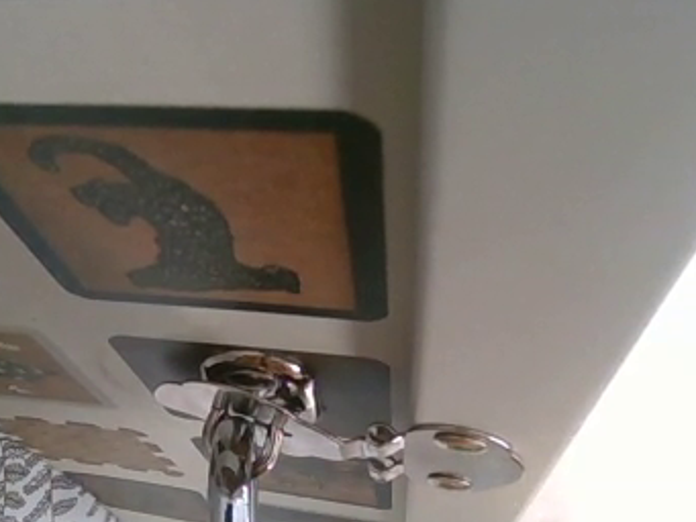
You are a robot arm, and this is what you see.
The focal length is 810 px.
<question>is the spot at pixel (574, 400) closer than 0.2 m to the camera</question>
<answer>Yes</answer>
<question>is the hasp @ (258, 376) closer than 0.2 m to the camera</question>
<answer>Yes</answer>
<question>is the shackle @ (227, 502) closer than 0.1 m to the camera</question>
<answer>Yes</answer>
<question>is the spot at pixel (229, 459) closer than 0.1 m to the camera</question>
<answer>Yes</answer>
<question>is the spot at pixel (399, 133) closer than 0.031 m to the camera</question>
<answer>No</answer>
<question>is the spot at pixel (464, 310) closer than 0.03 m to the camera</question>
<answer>No</answer>
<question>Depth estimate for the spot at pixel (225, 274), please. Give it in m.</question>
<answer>0.068</answer>
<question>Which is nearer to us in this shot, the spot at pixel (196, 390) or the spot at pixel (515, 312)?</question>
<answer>spot at pixel (515, 312)</answer>
